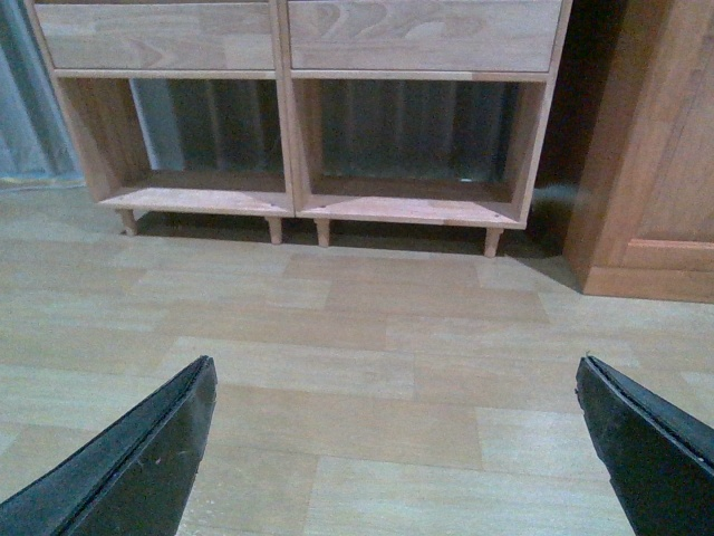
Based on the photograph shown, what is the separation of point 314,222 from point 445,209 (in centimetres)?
39.0

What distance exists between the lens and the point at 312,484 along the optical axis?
0.639 metres

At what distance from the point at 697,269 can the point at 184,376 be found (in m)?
1.172

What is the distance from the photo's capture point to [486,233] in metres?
1.160

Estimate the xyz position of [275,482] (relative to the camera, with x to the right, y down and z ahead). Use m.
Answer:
(-0.119, 0.304, 0.640)

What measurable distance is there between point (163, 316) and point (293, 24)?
679 mm

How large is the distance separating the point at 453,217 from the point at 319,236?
35.5 centimetres

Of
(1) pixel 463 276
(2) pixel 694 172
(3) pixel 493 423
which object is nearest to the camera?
(3) pixel 493 423

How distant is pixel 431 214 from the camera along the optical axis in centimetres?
114.7

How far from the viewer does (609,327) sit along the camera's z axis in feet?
3.061

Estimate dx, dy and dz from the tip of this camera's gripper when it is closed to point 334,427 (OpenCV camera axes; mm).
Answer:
(-46, 230, 628)

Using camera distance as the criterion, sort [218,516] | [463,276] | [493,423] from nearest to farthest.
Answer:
[218,516] < [493,423] < [463,276]

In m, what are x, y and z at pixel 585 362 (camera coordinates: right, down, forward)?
(0.051, 0.020, 0.099)

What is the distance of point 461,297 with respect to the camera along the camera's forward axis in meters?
1.027

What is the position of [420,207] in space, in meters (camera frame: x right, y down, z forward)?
(0.167, -0.176, 1.183)

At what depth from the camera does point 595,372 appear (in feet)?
0.309

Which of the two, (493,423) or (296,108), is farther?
(296,108)

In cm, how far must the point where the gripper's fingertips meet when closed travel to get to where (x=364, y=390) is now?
72.3

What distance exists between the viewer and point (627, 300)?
100.0 centimetres

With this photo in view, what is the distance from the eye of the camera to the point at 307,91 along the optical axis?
42.53 inches

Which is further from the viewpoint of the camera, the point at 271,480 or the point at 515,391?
the point at 515,391

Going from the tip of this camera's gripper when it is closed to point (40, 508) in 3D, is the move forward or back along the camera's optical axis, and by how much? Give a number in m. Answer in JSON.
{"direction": "back", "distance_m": 0.041}

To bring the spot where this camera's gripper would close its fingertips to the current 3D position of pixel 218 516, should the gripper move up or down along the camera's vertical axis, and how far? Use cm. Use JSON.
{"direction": "down", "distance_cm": 30.7}

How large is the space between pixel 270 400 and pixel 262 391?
2.7 cm

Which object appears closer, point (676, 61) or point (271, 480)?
point (271, 480)

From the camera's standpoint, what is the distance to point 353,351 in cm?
88.2

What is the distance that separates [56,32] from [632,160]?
48.73 inches
